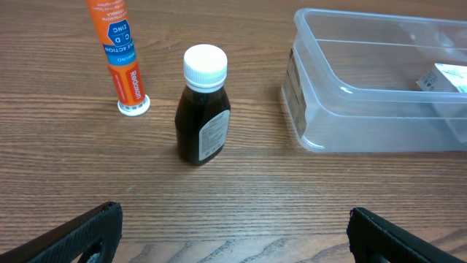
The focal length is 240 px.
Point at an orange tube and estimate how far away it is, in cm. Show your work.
Pixel: (120, 51)
Edges: (107, 59), (135, 51)
Apparent span = sqrt((135 - 107)**2 + (59 - 51)**2) = 29 px
Physical span ~ 2.5 cm
Depth = focal length * physical span / apparent span = 240 * 2.5 / 29 = 20.7 cm
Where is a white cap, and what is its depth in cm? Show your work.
Pixel: (205, 68)
Edges: (205, 44), (205, 92)
Apparent span = 92 - 44 = 48 px
Physical span ~ 3.3 cm
Depth = focal length * physical span / apparent span = 240 * 3.3 / 48 = 16.5 cm
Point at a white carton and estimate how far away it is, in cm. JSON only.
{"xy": [446, 77], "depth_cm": 29.5}
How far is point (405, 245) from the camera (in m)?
0.065
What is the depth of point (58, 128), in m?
0.237
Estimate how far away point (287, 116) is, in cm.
28.8
